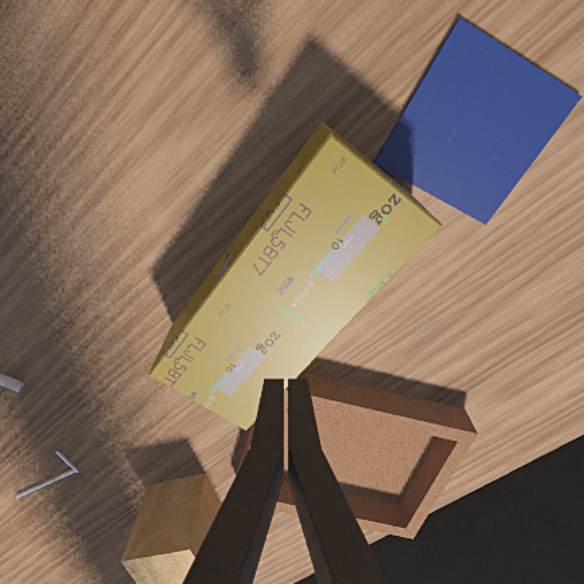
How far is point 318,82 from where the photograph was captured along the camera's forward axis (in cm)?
18.3

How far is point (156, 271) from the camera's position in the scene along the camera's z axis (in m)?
0.220

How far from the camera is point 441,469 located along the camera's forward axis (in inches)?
9.90

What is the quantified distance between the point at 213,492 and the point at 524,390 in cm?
19.8

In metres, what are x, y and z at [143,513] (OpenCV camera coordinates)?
(-0.090, 0.135, 0.265)

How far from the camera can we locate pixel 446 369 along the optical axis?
0.806 ft

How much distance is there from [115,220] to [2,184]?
0.053 meters

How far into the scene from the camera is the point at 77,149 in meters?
0.194

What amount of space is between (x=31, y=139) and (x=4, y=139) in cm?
1.2

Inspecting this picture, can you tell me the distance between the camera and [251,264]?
170 millimetres

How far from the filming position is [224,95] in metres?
0.185

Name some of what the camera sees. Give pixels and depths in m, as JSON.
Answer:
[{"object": "block", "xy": [169, 535], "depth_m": 0.246}, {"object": "tile", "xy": [474, 123], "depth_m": 0.188}, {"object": "box", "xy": [292, 277], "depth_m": 0.172}, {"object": "tray", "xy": [382, 456], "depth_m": 0.270}, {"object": "hex key", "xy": [55, 478], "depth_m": 0.280}]

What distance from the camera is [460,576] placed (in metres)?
0.568

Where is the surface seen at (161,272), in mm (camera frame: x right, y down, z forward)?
(-66, -10, 220)

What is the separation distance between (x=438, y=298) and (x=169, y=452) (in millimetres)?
185
